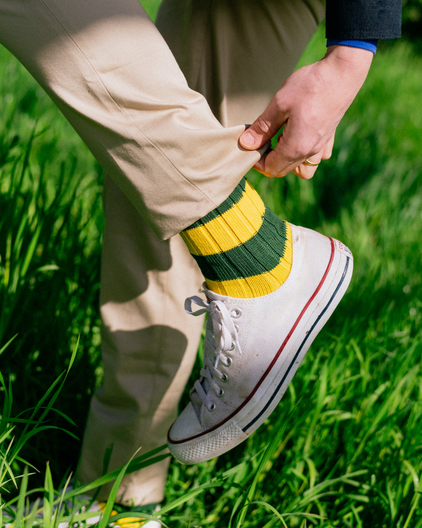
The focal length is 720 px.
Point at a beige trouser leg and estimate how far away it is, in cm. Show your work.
Location: (139, 346)
Opposite edges: (123, 193), (130, 502)
Apparent span = sqrt((130 - 123)^2 + (502 - 193)^2) = 309 px
Actual span: about 35.4 cm
Distance from the camera = focal length * actual span / apparent span = 720 * 35.4 / 309 = 82.5 cm
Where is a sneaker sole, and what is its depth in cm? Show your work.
Location: (275, 369)
Opposite edges: (196, 463), (352, 260)
Apparent span = sqrt((352 - 196)^2 + (463 - 260)^2) = 256 px
Actual span: about 26.6 cm
Distance from the camera = focal length * actual span / apparent span = 720 * 26.6 / 256 = 74.8 cm
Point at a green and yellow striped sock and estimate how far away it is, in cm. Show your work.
Location: (241, 245)
Opposite edges: (221, 204), (266, 294)
Apparent span = sqrt((266 - 221)^2 + (294 - 204)^2) = 101 px
Actual span: about 10.0 cm
Distance from the camera = focal length * actual span / apparent span = 720 * 10.0 / 101 = 71.3 cm
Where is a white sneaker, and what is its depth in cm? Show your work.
Location: (258, 348)
Opposite edges: (180, 460), (334, 240)
Apparent span = sqrt((334 - 180)^2 + (460 - 240)^2) = 269 px
Actual span: about 27.7 cm
Distance from the camera = focal length * actual span / apparent span = 720 * 27.7 / 269 = 74.1 cm
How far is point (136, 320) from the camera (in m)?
0.82
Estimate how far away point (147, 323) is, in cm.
81.6
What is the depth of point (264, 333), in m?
0.73
